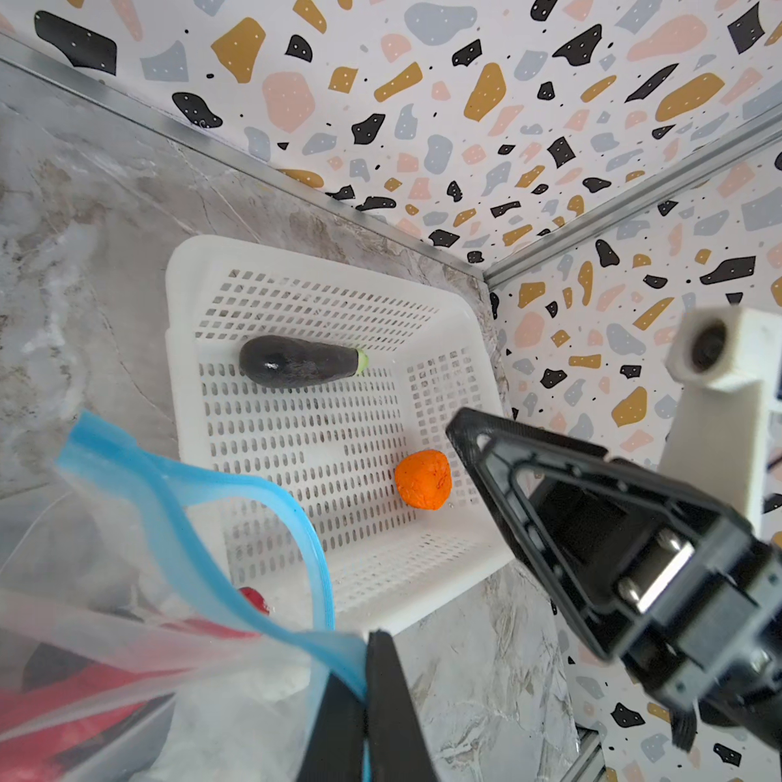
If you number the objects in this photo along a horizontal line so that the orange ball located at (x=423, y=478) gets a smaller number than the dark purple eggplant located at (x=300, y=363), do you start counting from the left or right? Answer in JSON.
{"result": "right"}
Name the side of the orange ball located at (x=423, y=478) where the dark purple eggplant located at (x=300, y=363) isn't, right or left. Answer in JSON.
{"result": "right"}
